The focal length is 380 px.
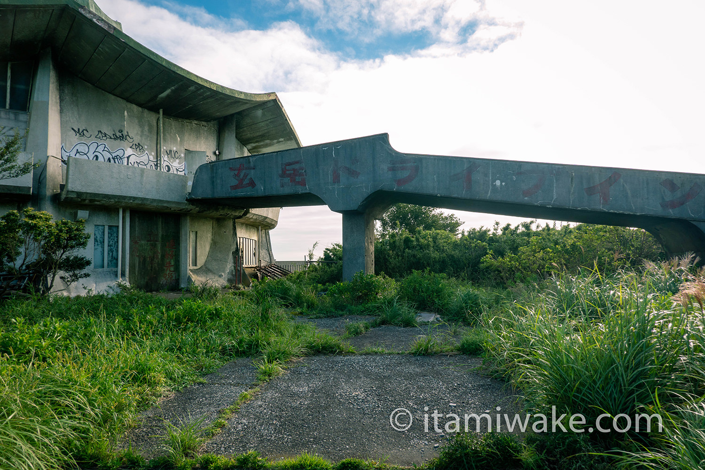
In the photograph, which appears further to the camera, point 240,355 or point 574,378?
point 240,355

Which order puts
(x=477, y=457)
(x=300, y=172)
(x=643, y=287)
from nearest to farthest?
(x=477, y=457), (x=643, y=287), (x=300, y=172)

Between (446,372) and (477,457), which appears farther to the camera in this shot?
(446,372)

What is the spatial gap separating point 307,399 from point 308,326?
297 cm

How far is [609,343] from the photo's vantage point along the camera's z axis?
10.8 feet

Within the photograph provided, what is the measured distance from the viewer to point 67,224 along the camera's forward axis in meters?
9.25

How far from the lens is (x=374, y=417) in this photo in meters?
3.84

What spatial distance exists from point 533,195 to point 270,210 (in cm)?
1429

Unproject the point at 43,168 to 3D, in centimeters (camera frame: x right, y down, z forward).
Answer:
(-914, -198, 1116)

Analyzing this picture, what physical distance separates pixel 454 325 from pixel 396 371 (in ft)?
9.79

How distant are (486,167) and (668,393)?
8.02 meters

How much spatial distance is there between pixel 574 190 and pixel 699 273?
4.39m

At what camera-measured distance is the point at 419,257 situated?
54.5 feet

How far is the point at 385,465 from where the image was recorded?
2996mm

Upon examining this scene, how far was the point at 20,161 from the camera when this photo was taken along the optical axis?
10.3 metres

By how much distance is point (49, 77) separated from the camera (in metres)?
11.4

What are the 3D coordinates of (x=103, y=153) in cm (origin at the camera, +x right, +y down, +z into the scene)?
(-857, -279, 1298)

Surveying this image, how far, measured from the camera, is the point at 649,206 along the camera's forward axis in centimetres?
944

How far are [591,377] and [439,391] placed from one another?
168 centimetres

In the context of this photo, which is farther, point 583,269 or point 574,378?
point 583,269

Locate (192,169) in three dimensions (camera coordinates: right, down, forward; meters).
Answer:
(-6.86, -2.82, 16.22)

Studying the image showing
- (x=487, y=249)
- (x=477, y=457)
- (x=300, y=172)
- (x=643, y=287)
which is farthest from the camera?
(x=487, y=249)

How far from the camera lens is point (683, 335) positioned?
327 cm
